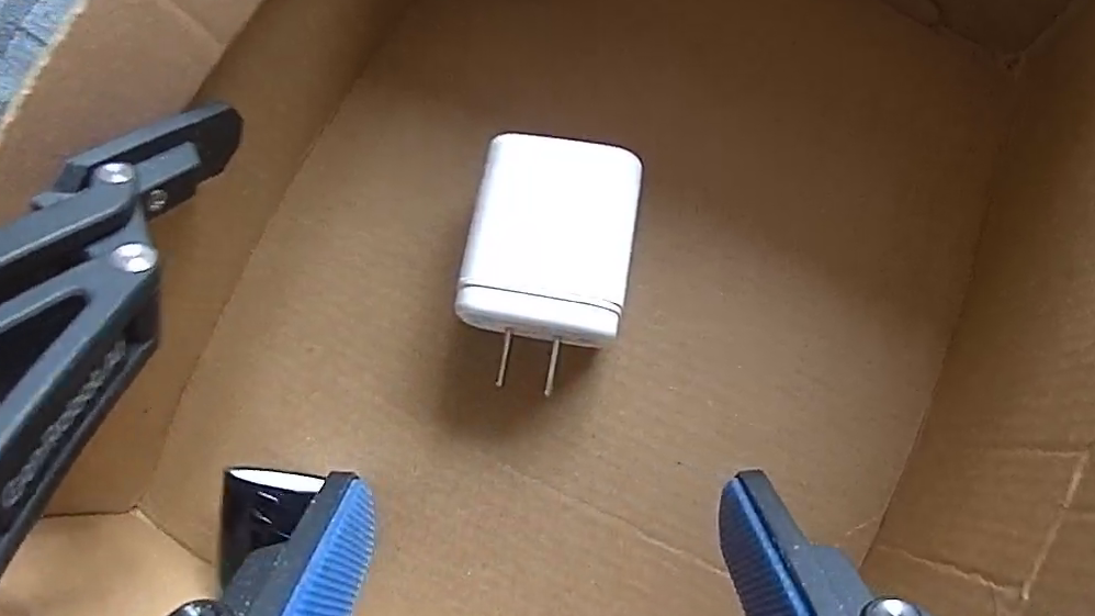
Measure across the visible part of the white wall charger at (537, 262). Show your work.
Real size ~ 4.2 cm
Endpoints: (463, 251), (628, 276)
Size in pixels = sqrt((628 - 463)**2 + (276 - 251)**2) = 167 px
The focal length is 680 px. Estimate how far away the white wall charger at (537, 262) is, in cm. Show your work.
Depth = focal length * real size / size in pixels = 680 * 4.2 / 167 = 17.1 cm
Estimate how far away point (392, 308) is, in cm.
19.6
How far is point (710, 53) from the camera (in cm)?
20.5
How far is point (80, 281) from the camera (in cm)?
8.7
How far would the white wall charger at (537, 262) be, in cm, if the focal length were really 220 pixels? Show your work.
Depth = focal length * real size / size in pixels = 220 * 4.2 / 167 = 5.5 cm
